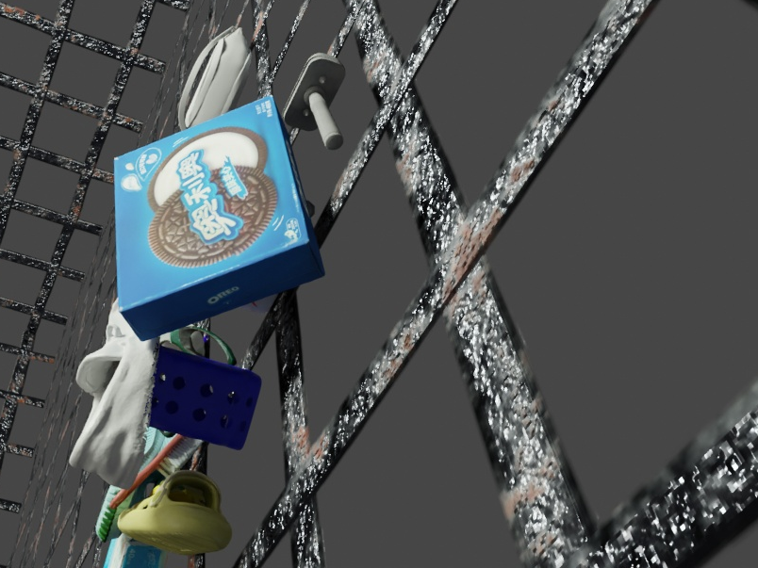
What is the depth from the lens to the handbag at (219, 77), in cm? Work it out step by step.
Opposite edges: (236, 25), (184, 129)
Actual size parallel to the image plane ≈ 20.7 cm
Apparent size = √((236 − 184)² + (129 − 25)²) = 116 px
Focal length ≈ 870 px
Depth = focal length × actual size / apparent size = 870 × 20.7 / 116 = 155.2 cm
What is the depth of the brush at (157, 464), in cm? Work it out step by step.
Opposite edges: (108, 506), (195, 440)
Actual size parallel to the image plane ≈ 12.1 cm
Apparent size = √((195 − 108)² + (506 − 440)²) = 109 px
Depth = focal length × actual size / apparent size = 870 × 12.1 / 109 = 96.6 cm
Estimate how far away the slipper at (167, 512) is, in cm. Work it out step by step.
Opposite edges: (118, 526), (231, 526)
Actual size parallel to the image plane ≈ 11.6 cm
Apparent size = 231 − 118 = 113 px
Depth = focal length × actual size / apparent size = 870 × 11.6 / 113 = 89.3 cm
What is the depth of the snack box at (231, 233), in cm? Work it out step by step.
Opposite edges: (115, 263), (303, 194)
Actual size parallel to the image plane ≈ 20.6 cm
Apparent size = √((303 − 115)² + (263 − 194)²) = 200 px
Depth = focal length × actual size / apparent size = 870 × 20.6 / 200 = 89.6 cm
